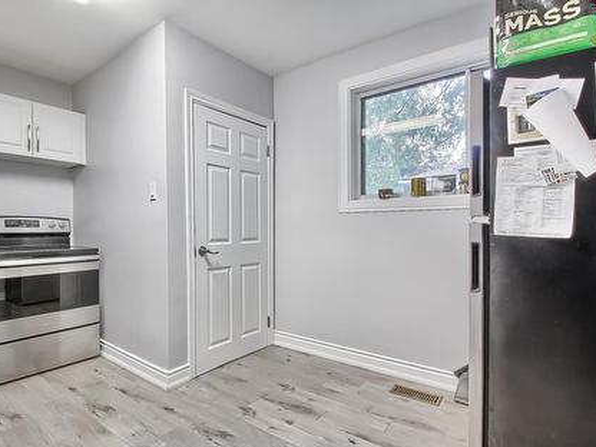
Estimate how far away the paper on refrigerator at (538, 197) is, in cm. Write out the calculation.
Edge pixels: (535, 145), (535, 238)
Actual size ~ 25.9 cm
Size in the image = 238 - 145 = 93 px
Focal length ~ 340 px
Distance from the camera = focal length * actual size / size in the image = 340 * 25.9 / 93 = 94.7 cm
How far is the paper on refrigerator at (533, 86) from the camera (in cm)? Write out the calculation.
Edge pixels: (502, 91), (582, 89)
Actual size ~ 22.4 cm
Size in the image = sqrt((582 - 502)**2 + (91 - 89)**2) = 80 px
Distance from the camera = focal length * actual size / size in the image = 340 * 22.4 / 80 = 95.2 cm
